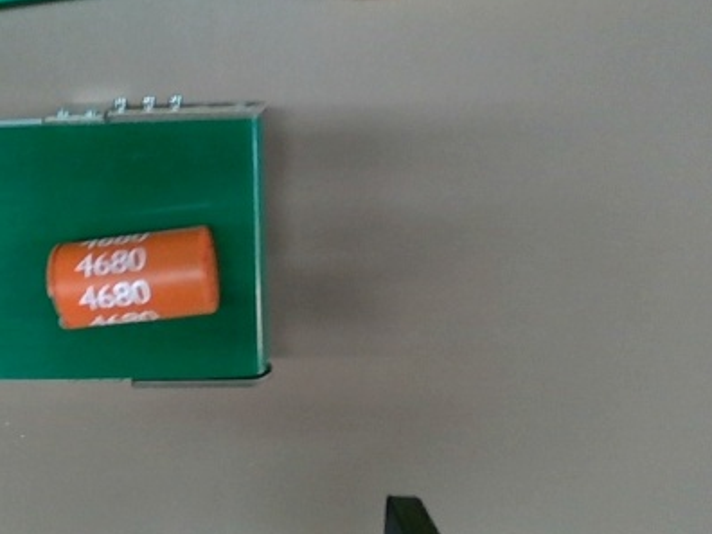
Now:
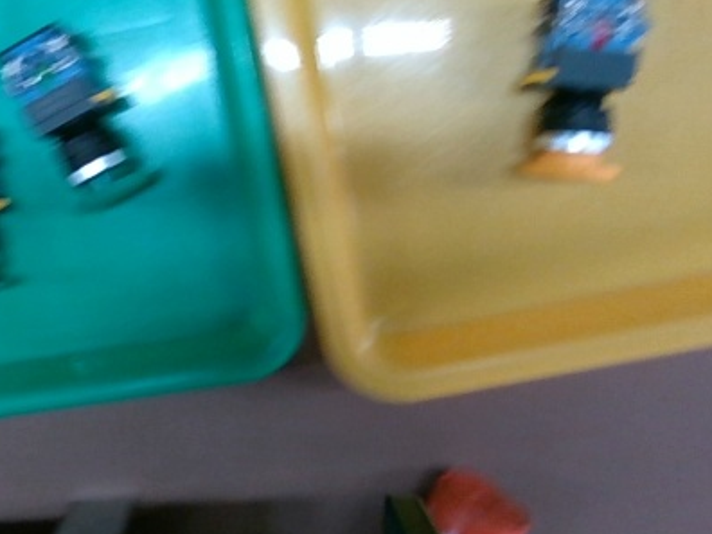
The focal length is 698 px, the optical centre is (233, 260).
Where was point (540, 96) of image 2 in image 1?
out of view
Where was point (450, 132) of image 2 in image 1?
out of view
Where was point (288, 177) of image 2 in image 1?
out of view
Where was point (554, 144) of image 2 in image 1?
out of view
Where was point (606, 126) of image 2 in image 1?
out of view
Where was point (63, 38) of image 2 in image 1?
out of view
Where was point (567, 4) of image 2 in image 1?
out of view
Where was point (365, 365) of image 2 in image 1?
out of view
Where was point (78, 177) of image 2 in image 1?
out of view
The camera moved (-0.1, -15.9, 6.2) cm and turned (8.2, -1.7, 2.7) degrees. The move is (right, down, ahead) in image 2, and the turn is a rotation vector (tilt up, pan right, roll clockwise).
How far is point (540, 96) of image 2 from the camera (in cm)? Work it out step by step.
In image 1: out of view, so can't triangulate
Depth ~ 31.2 cm
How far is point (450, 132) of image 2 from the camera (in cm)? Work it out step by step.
In image 1: out of view, so can't triangulate
Depth ~ 31.8 cm
